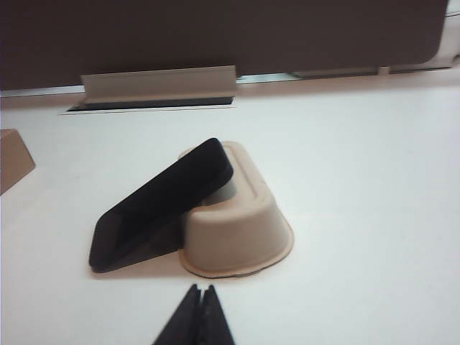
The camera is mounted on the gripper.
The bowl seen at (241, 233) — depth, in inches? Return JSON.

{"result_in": 11.3}

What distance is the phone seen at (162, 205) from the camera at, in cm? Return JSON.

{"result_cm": 31.1}

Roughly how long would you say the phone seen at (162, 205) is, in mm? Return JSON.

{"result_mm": 161}

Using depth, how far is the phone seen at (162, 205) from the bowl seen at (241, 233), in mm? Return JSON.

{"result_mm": 82}

